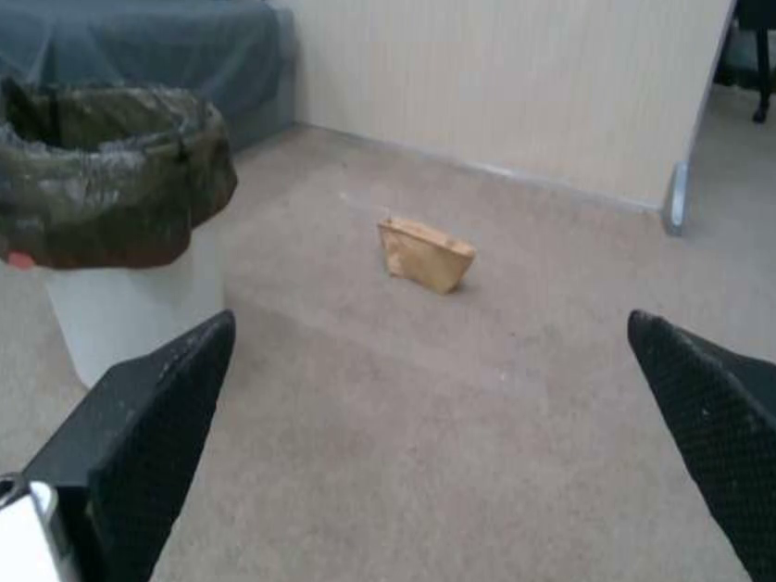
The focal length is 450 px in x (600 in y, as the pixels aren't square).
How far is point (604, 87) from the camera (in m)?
1.240
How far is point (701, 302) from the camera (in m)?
0.938
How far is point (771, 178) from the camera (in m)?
1.684
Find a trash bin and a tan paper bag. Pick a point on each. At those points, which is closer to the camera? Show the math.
Trash bin: at (103, 204), depth ≈ 46.6 cm
Tan paper bag: at (424, 255), depth ≈ 87.0 cm
Comparison: 46.6 < 87.0
Answer: trash bin
